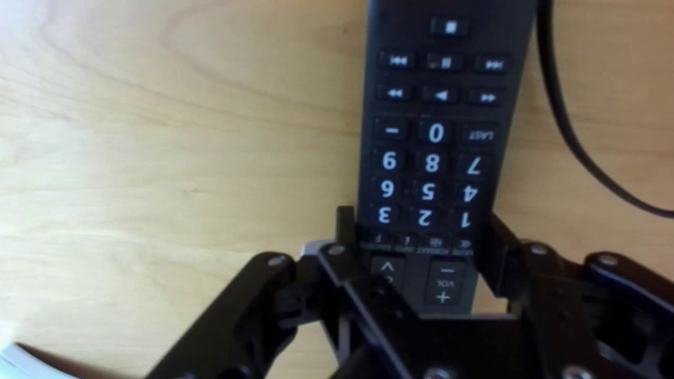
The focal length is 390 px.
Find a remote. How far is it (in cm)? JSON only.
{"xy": [445, 54], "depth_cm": 11.6}
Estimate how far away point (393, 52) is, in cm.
11.8
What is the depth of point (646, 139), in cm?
15.0
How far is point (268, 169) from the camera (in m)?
0.170
